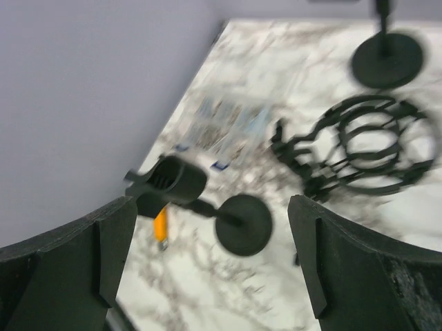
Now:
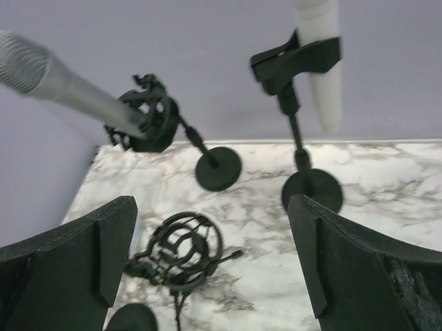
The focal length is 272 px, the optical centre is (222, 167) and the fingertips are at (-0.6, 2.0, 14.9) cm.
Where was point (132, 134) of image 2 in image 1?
out of view
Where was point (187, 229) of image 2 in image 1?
[384, 116]
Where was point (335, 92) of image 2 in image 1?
out of view
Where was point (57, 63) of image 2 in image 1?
out of view
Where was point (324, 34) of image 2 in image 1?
out of view
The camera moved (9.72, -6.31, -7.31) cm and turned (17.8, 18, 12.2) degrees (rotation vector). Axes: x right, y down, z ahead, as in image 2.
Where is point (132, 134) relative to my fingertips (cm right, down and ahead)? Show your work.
Match in image 1: out of view, so can't triangulate
Depth by eye ≈ 36.6 cm
Right of the camera ≈ -12.3 cm
Down from the camera ≈ -4.4 cm
Offset = (right, down, depth) - fingertips = (-12.3, -4.4, 36.6) - (-0.6, 2.0, 14.9) = (-11.7, -6.4, 21.7) cm
Between the fingers? no
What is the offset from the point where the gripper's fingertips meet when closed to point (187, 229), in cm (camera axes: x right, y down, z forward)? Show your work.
Match in image 1: (384, 116)
Lens distortion: small
Without the rotation = (384, 116) rotated by (-17.8, -18, -12.2) degrees = (278, 182)
Shift in x = 278 - 187 = 91 px
Pixels from centre = 278 - 222 = 56 px
Depth = (focal length * move right - pixels from centre * move ahead) / shift = (272 * 9.72 - 56 * (-7.31)) / 91 = (2643.84 - (-409.36)) / 91 = 3053.2 / 91 = 33.6 cm
Right of the camera = (x - centre x) * depth / focal length = (187 - 222) * 33.6 / 272 = -4.3 cm
Down from the camera = (y - centre y) * depth / focal length = (229 - 167) * 33.6 / 272 = 7.7 cm
Offset = (right, down, depth) - fingertips = (-4.3, 7.7, 33.6) - (-0.6, 2.0, 14.9) = (-3.7, 5.7, 18.7) cm
Between the fingers? no
